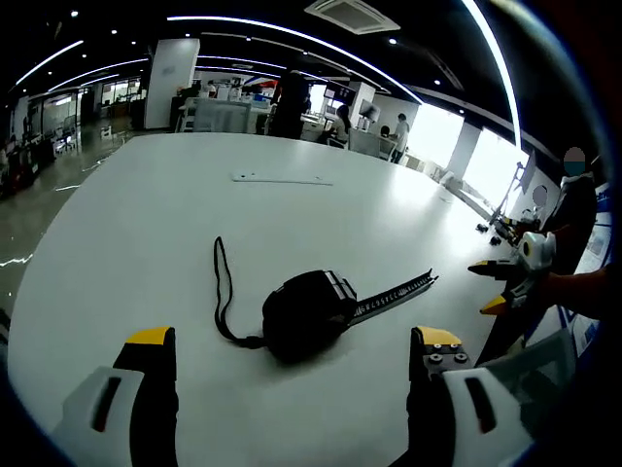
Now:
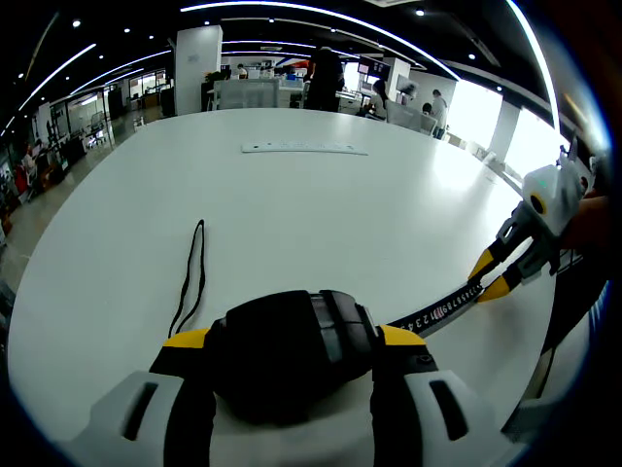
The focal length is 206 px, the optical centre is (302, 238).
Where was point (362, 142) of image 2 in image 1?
[330, 172]
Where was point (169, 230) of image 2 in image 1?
[190, 244]
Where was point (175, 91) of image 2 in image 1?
[146, 103]
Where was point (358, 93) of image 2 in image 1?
[321, 116]
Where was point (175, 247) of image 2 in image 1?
[200, 258]
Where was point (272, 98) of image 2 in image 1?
[242, 120]
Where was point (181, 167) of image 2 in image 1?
[181, 189]
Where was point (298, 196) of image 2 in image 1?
[287, 220]
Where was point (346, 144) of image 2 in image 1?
[316, 175]
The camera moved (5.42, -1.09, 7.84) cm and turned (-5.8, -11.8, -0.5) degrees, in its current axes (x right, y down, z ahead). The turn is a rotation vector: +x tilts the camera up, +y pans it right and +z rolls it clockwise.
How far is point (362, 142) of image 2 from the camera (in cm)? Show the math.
Same point in image 1: (330, 172)
Lens distortion: too large to triangulate
Estimated depth ≈ 54.3 cm
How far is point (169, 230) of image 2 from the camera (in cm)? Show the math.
Same point in image 1: (190, 244)
Lens distortion: too large to triangulate
Estimated depth ≈ 20.4 cm
